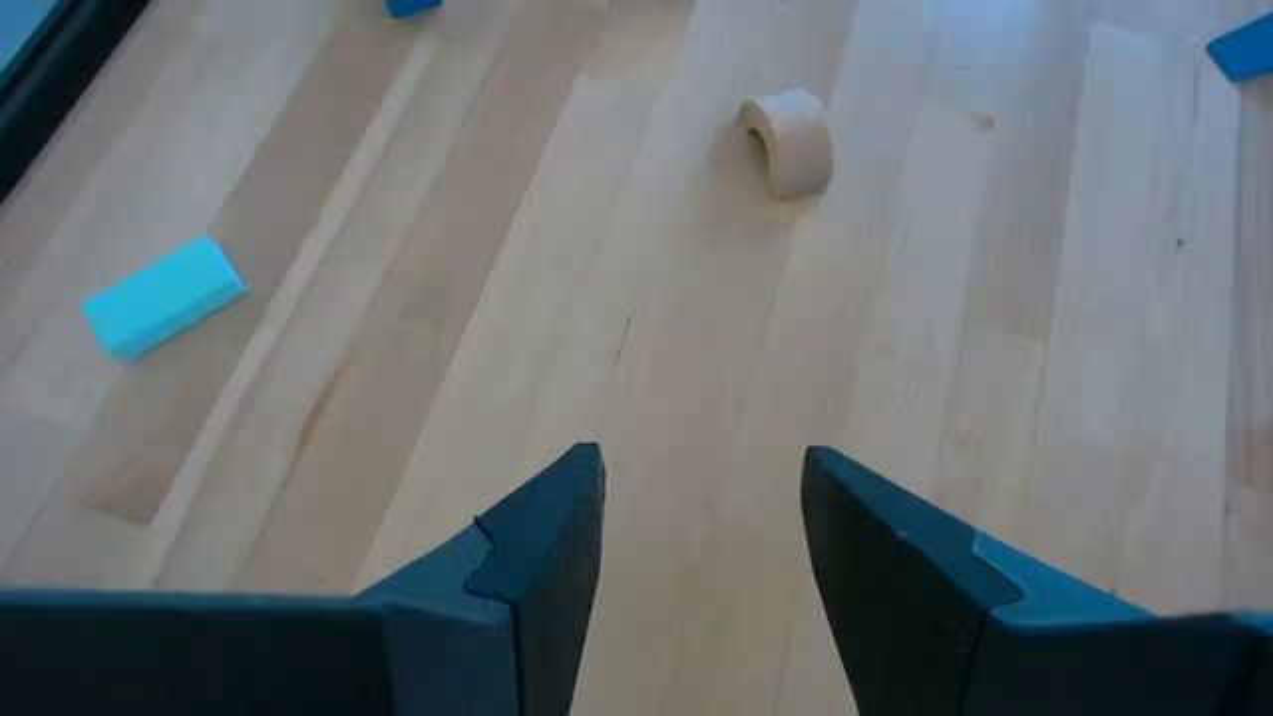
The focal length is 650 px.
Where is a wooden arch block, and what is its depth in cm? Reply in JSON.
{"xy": [788, 138], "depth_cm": 33.1}
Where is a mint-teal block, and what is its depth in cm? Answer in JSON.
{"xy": [164, 299], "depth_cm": 29.7}
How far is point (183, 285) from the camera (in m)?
0.300
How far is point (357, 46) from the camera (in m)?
0.364
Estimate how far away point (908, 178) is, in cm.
35.9
